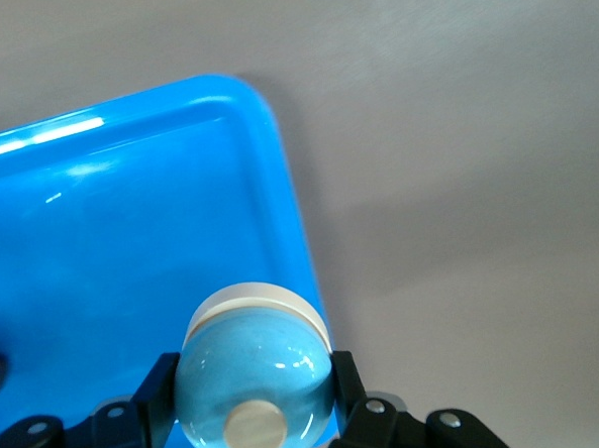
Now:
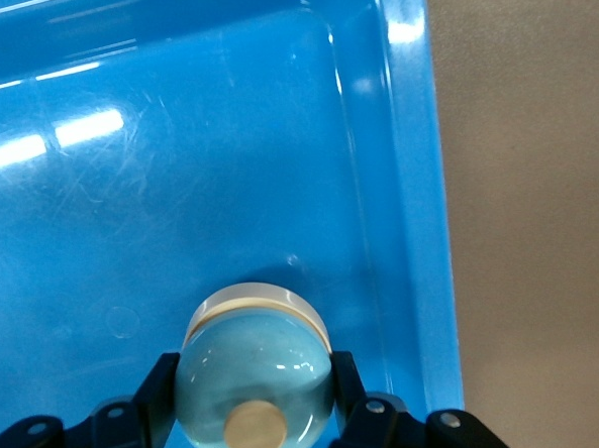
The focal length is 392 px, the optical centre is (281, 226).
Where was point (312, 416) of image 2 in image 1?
moved
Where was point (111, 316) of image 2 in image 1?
[119, 301]
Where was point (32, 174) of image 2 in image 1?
[69, 216]
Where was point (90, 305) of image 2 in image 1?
[106, 295]
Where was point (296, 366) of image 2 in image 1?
moved
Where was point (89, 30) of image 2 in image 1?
[102, 139]
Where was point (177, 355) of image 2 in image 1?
on the gripper
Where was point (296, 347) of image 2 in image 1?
moved
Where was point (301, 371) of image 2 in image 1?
moved
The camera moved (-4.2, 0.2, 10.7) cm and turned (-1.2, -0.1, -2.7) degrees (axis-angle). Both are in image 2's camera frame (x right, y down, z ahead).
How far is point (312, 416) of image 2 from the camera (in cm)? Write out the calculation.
Match in image 1: it moved, so can't triangulate
Estimated depth ≈ 12.8 cm
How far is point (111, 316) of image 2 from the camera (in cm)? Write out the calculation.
Match in image 1: (119, 301)
Lens distortion: small
With the camera's turn undone = (119, 301) rotated by (1.2, 0.1, 2.7) degrees = (117, 285)
Parallax in y = 285 − 316 = -31 px
Pixels from centre = 285 − 226 = 59 px
Depth = (focal length × move down − pixels from centre × move ahead) ÷ parallax = (392 × 0.2 − 59 × 10.7) ÷ (-31) = (78.4 − 631.3) ÷ (-31) = -552.9 ÷ (-31) = 17.8 cm
